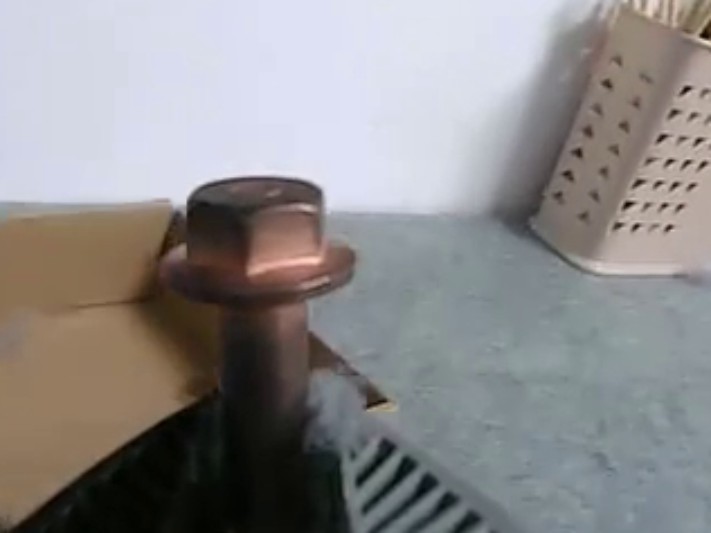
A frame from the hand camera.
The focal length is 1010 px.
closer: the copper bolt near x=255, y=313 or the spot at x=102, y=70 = the copper bolt near x=255, y=313
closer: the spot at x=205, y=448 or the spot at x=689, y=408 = the spot at x=205, y=448
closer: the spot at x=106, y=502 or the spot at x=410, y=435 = the spot at x=106, y=502
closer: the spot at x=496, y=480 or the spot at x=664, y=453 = the spot at x=496, y=480
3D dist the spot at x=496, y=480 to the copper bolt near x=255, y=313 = 0.352 m
